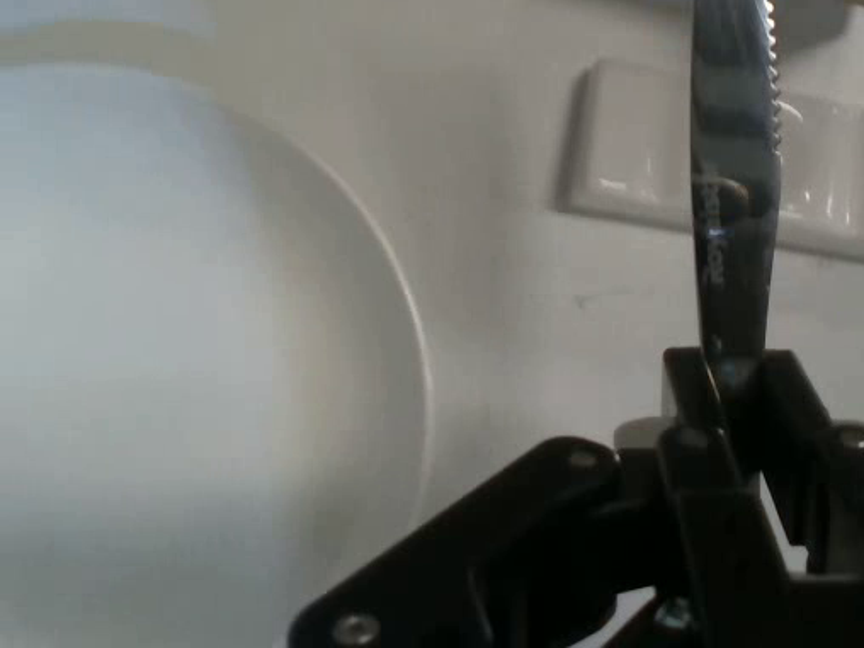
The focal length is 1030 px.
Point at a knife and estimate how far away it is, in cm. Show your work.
Pixel: (735, 94)
Opposite edges: (691, 114), (778, 114)
Apparent size = 778 − 691 = 87 px
Real size ≈ 1.5 cm
Distance = focal length × real size / apparent size = 1030 × 1.5 / 87 = 17.8 cm
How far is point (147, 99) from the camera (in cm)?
27.5
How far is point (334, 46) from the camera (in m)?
0.307
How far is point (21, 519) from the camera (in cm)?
28.2
